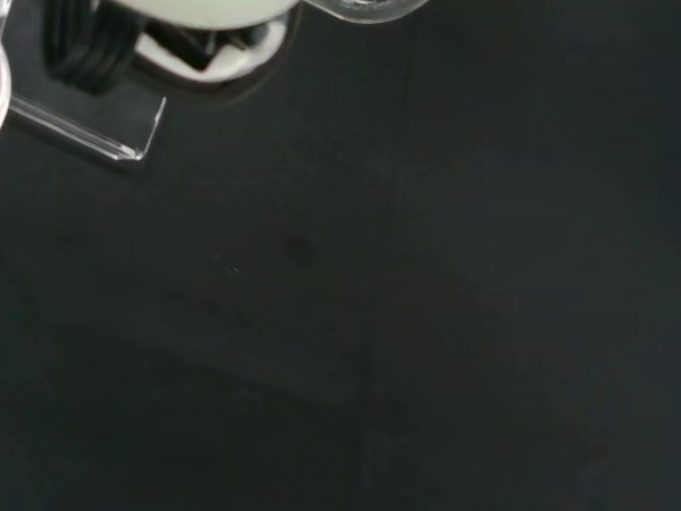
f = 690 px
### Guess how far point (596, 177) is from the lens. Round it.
64 centimeters

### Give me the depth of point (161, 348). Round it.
37 centimeters

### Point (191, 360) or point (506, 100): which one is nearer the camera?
point (191, 360)

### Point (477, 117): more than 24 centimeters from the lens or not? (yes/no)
yes

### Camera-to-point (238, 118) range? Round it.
45 centimeters

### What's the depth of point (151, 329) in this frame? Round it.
37 centimeters

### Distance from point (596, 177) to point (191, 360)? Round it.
43 centimeters

